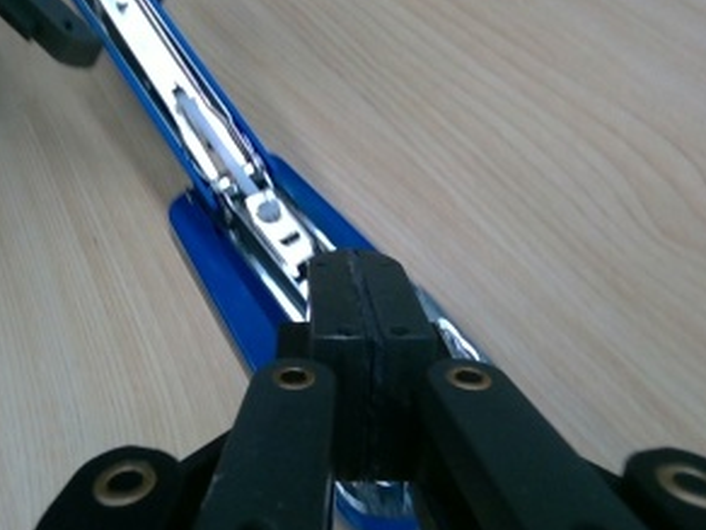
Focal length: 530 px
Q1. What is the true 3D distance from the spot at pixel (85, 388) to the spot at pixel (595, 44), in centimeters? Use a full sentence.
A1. The direct distance between the spot at pixel (85, 388) and the spot at pixel (595, 44) works out to 25.0 centimeters.

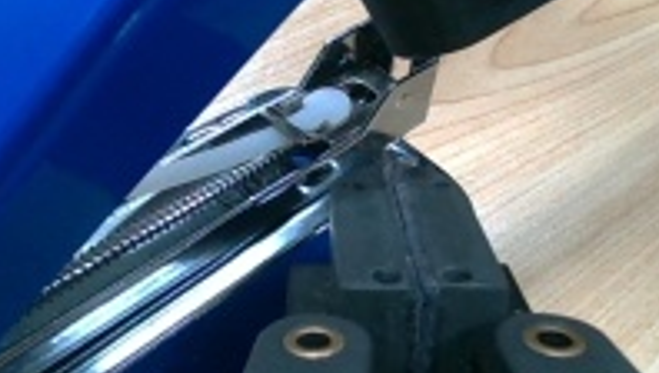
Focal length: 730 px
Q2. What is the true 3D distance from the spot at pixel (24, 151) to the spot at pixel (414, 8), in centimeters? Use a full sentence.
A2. The direct distance between the spot at pixel (24, 151) and the spot at pixel (414, 8) works out to 5.4 centimeters.

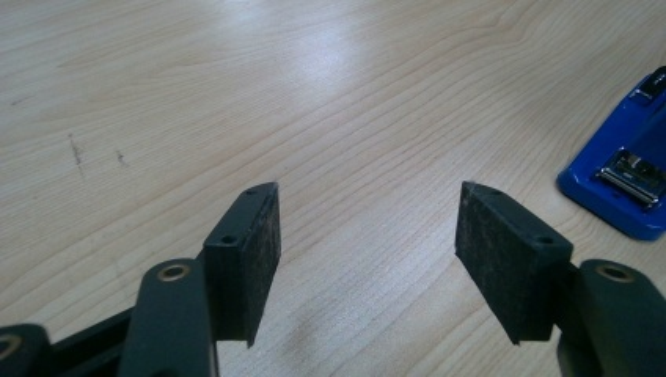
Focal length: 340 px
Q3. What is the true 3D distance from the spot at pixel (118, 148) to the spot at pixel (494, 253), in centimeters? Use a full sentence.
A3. The direct distance between the spot at pixel (118, 148) and the spot at pixel (494, 253) works out to 20.8 centimeters.

